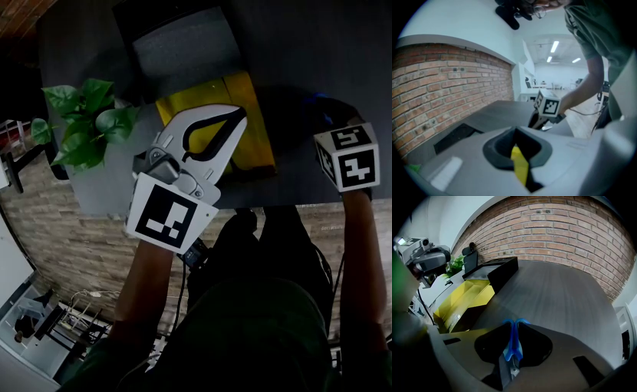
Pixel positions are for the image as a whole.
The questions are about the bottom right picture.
the dark table located at (560, 296) observed depth = 16 cm
farther item, the surface at (533, 289) vs the surface at (528, 273) = The surface at (528, 273)
the surface at (563, 261) or the surface at (562, 313) farther away = The surface at (563, 261)
distance from camera to the surface at (465, 283) = 23 cm
sensor-to-surface at (500, 263) distance = 26 cm
